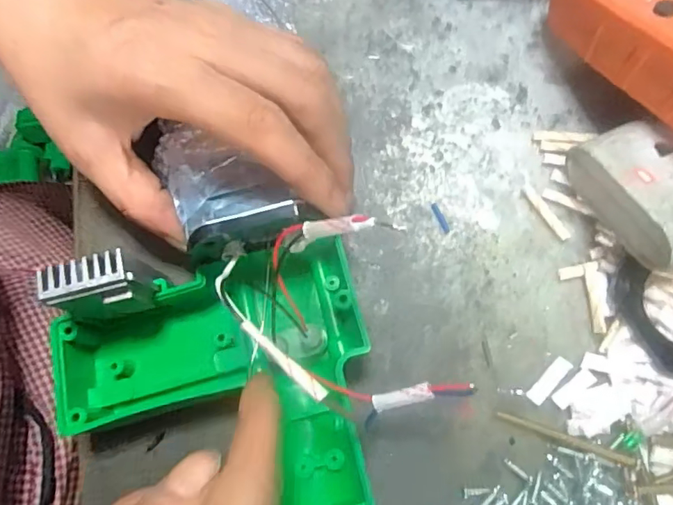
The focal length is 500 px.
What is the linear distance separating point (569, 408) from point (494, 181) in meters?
0.104

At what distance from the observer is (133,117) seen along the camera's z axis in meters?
0.179

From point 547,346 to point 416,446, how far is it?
0.231 ft

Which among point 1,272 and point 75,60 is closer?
point 75,60

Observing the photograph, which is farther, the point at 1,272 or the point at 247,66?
the point at 1,272

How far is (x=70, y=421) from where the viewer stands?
189 millimetres

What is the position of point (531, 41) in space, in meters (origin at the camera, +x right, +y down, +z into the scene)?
(0.097, -0.105, 0.239)

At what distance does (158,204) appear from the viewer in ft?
0.650

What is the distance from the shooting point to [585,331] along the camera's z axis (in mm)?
207

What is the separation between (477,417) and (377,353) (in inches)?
1.94

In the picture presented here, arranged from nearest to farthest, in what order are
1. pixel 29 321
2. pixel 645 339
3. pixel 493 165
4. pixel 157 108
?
pixel 157 108 < pixel 645 339 < pixel 493 165 < pixel 29 321

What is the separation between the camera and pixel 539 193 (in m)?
0.222

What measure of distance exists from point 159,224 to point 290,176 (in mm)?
61

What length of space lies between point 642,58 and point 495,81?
2.61 inches

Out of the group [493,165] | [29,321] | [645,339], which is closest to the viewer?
[645,339]

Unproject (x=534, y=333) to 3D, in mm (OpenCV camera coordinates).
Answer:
(86, 35, 210)

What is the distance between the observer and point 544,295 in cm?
21.2

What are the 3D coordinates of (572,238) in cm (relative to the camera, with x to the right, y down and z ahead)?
(10.7, -0.6, 21.7)

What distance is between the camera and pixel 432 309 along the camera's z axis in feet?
0.704

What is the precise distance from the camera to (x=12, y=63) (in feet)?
0.618

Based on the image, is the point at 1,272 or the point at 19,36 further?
the point at 1,272

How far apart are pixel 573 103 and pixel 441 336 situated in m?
0.128

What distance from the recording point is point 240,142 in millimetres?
170
